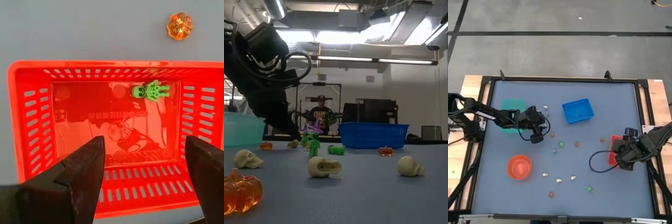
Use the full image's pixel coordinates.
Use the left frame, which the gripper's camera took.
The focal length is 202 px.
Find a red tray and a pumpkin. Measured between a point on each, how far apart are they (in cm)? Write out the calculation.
Red tray: at (30, 118), depth: about 14.0 cm
Pumpkin: at (179, 27), depth: about 18.7 cm
Offset across the image: about 14.3 cm
Depth offset = 18.7 - 14.0 = 4.7 cm
Distance = sqrt(offset across the image^2 + depth offset^2) = sqrt(14.3^2 + 4.7^2) = 15.1 cm
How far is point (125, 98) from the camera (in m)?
0.192
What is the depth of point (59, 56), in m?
0.180
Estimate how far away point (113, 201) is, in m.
0.161
